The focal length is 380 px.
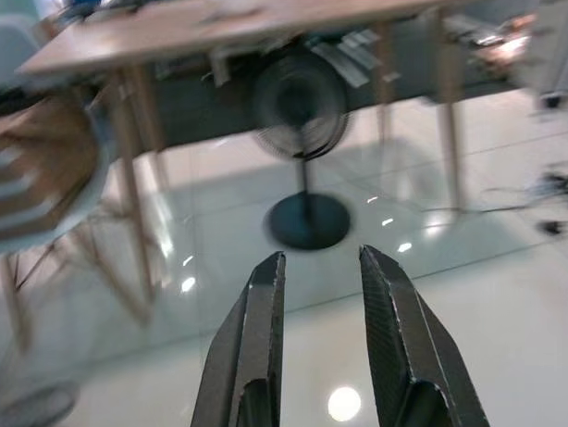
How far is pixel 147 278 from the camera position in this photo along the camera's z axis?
1.125 meters

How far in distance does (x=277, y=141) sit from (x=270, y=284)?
1.035 meters

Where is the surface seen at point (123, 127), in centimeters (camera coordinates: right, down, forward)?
(-38.5, -20.7, 92.4)

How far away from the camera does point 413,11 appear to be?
881 millimetres

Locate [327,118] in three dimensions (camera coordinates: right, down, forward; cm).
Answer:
(12.6, -27.8, 111.5)

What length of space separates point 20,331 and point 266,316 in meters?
1.258

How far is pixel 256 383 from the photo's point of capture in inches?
2.61

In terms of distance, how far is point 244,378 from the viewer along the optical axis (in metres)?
0.066

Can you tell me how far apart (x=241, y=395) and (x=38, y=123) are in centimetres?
95.2

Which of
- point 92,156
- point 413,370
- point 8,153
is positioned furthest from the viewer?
point 92,156

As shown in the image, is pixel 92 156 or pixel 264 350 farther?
pixel 92 156

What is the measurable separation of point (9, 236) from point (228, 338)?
0.948 m

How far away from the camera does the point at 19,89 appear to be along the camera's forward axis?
0.925 m

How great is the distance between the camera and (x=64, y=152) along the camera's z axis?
2.882ft

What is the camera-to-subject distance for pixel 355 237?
1286 mm

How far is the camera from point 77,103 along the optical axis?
3.180 ft

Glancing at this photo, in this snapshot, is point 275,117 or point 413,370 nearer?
point 413,370

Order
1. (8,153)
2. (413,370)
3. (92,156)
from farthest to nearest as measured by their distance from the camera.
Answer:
(92,156) → (8,153) → (413,370)

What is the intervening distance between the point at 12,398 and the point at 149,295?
0.394m

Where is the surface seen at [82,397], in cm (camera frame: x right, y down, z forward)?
(-49.7, 45.6, 95.5)

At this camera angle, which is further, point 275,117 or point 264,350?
point 275,117

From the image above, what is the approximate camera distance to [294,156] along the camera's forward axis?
111.9 cm

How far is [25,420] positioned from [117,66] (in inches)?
32.52
